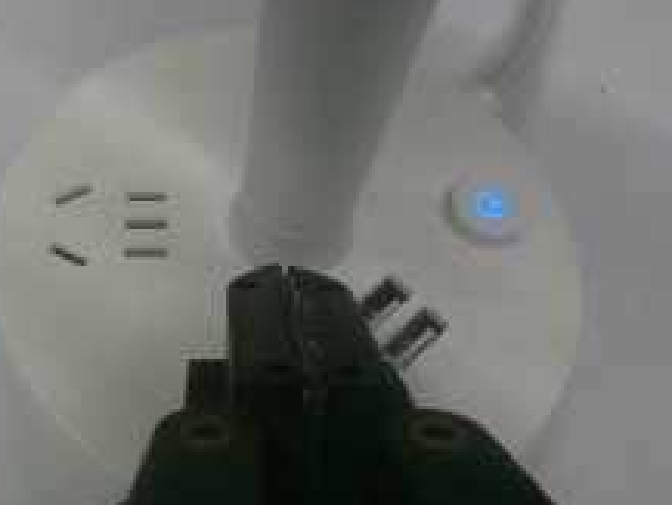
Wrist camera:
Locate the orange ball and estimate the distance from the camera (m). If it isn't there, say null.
null
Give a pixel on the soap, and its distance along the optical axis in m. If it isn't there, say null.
null
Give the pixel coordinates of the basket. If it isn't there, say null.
null
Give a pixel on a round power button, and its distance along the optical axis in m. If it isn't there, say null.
<487, 206>, 0.141 m
